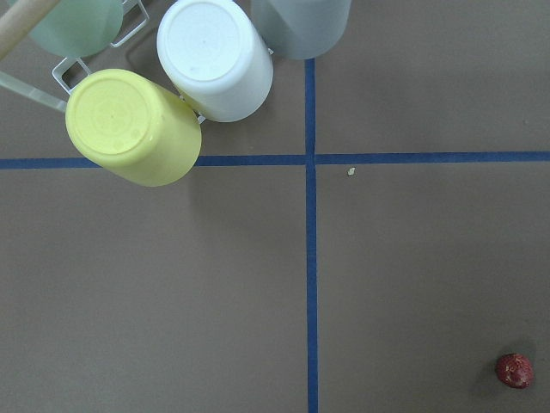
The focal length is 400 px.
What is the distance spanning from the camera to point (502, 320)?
382mm

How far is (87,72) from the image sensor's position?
1.221 feet

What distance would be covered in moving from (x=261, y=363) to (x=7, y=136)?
0.334 metres

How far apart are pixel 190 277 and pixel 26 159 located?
0.651ft

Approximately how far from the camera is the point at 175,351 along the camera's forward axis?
38.9cm

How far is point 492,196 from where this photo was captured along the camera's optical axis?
1.252 ft

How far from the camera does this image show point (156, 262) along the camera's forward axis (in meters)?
0.389

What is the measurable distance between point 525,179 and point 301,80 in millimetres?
234

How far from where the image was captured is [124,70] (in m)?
0.232

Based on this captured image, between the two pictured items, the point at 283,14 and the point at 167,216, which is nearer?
the point at 283,14

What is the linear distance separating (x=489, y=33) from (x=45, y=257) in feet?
1.579

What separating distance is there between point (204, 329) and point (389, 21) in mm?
347

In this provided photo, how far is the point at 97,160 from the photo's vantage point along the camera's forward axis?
23.3 centimetres

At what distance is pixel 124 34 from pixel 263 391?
371 mm

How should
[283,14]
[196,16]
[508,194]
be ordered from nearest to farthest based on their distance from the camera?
[196,16] < [283,14] < [508,194]

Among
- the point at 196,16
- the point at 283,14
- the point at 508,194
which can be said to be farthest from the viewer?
the point at 508,194

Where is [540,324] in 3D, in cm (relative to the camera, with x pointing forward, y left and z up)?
(38.2, -25.5, -11.1)

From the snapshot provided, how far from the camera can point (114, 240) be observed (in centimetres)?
38.9

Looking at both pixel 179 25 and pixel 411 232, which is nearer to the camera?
pixel 179 25

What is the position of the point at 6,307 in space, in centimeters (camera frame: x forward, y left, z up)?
(39.1, 26.5, -9.7)

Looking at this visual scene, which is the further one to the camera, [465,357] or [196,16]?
[465,357]

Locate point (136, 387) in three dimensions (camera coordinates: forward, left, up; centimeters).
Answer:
(39.0, 13.6, -17.4)

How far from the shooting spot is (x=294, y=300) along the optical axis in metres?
0.386
